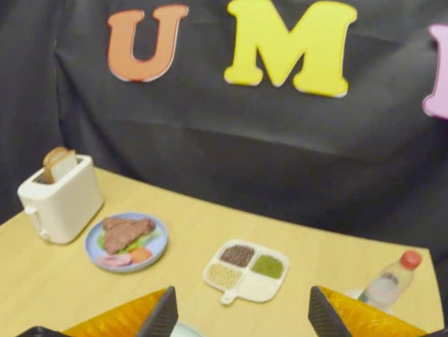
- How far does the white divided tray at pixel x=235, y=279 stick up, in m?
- 0.015 metres.
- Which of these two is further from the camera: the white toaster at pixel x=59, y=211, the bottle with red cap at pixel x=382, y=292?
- The white toaster.
